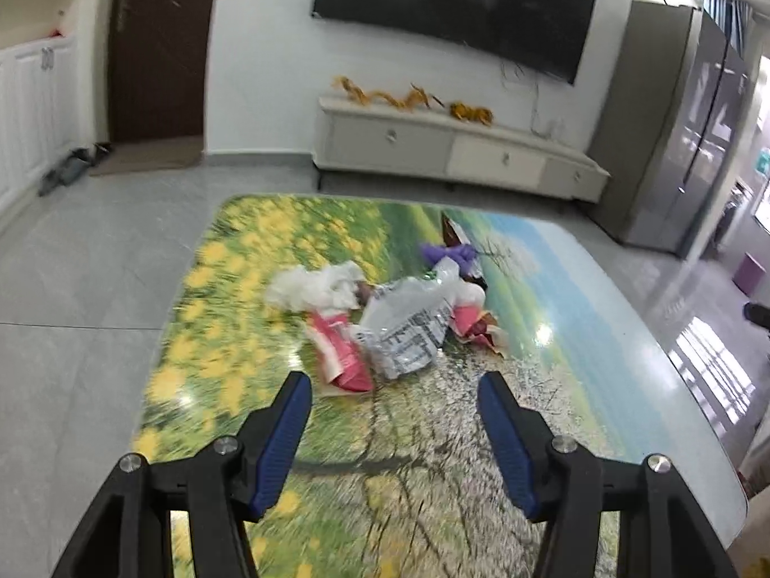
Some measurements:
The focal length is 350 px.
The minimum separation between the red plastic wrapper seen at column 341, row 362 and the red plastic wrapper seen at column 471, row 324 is 0.090 metres.
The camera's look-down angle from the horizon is 39°.
